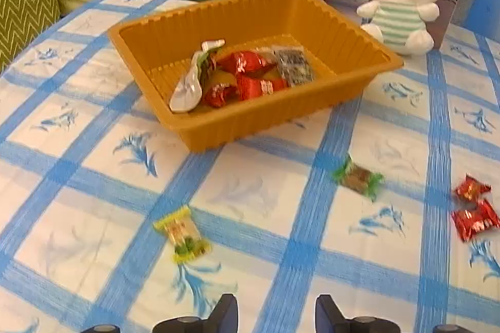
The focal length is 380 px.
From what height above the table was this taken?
262 mm.

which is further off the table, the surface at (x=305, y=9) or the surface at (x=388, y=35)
The surface at (x=305, y=9).

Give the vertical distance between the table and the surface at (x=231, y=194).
0 mm.

